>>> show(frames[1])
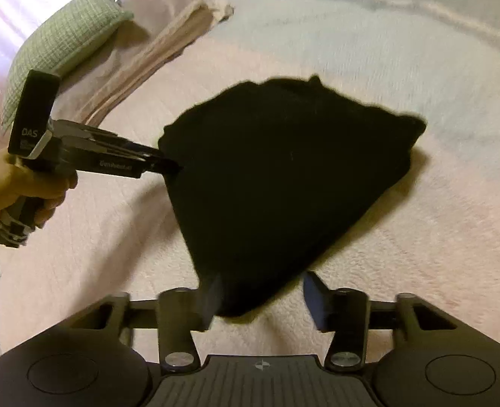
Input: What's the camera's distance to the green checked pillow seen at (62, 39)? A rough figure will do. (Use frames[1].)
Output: roughly 46 centimetres
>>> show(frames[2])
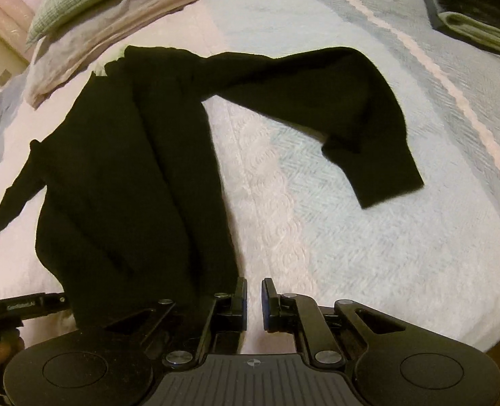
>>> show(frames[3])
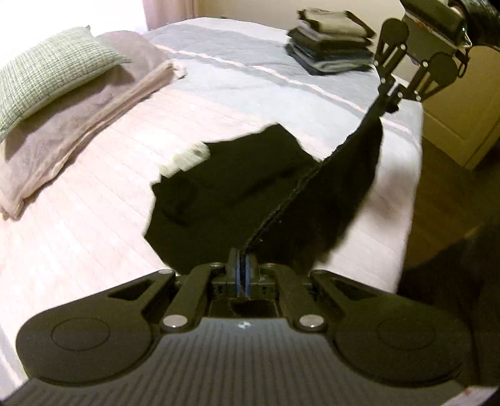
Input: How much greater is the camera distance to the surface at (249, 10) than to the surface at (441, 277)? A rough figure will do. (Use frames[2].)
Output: roughly 22 centimetres
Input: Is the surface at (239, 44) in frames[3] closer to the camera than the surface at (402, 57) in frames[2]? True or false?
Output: false
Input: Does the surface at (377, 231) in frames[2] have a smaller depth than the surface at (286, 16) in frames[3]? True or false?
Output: true
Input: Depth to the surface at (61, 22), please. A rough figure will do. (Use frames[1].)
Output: roughly 47 centimetres
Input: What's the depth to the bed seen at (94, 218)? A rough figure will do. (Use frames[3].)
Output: roughly 42 centimetres
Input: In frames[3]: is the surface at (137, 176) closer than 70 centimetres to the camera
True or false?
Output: true
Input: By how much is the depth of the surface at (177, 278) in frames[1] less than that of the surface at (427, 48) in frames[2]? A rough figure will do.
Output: 7 centimetres
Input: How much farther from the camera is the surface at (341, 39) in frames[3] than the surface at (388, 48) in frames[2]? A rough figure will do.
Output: 33 centimetres
